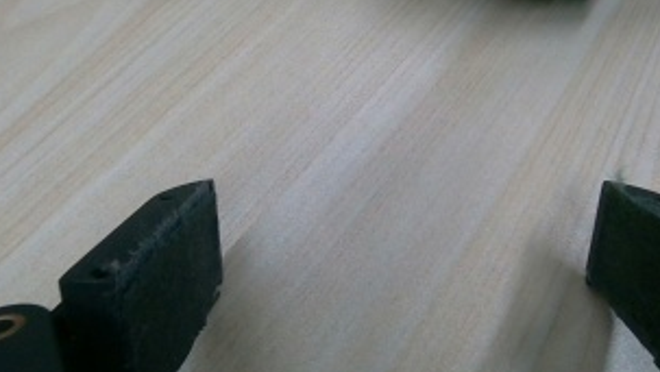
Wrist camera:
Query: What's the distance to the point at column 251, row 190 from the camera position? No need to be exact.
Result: Approximately 115 millimeters
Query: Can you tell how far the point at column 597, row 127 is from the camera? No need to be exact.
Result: Approximately 117 millimeters
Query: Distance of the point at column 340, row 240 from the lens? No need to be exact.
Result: Approximately 108 millimeters
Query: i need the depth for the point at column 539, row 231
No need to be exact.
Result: Approximately 106 millimeters
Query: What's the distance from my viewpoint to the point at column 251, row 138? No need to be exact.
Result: Approximately 122 millimeters
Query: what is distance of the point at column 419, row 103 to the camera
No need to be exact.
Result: Approximately 124 millimeters
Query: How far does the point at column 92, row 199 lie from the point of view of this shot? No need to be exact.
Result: Approximately 117 millimeters
